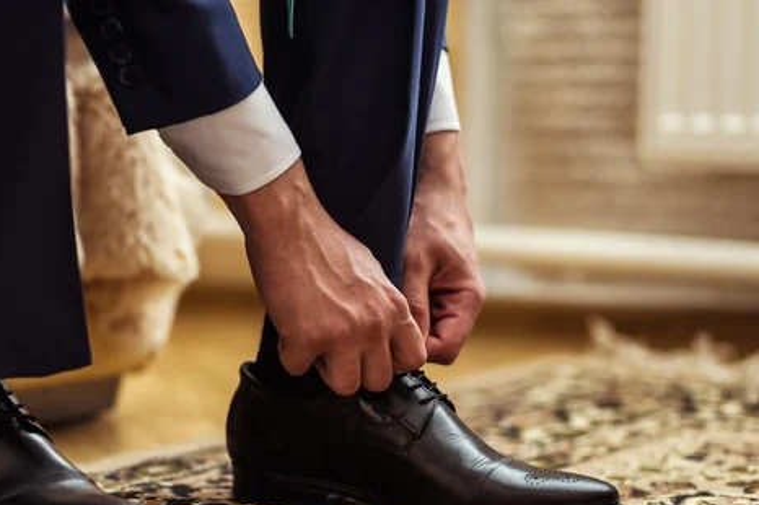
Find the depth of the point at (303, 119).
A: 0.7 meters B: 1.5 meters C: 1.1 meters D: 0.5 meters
B: 1.5 meters
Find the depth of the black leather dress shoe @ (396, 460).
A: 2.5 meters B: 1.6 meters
B: 1.6 meters
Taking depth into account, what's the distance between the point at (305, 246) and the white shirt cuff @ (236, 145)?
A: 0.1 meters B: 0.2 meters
A: 0.1 meters
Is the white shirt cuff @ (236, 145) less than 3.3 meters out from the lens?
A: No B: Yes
B: Yes
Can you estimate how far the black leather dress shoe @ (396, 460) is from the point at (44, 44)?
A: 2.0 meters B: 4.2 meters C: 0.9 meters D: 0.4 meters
D: 0.4 meters
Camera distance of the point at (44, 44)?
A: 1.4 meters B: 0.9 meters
A: 1.4 meters
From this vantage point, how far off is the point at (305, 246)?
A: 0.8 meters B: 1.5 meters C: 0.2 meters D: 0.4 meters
B: 1.5 meters
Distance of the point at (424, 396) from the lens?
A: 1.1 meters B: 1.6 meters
B: 1.6 meters
